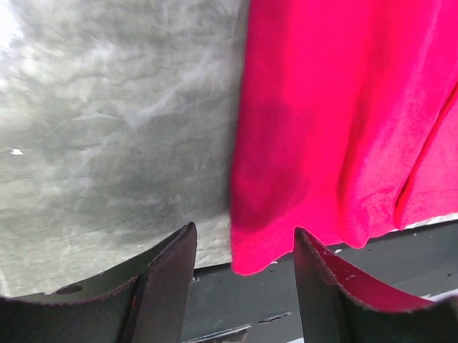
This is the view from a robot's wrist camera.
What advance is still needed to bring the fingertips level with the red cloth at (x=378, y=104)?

1.5 inches

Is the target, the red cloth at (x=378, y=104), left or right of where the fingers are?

right

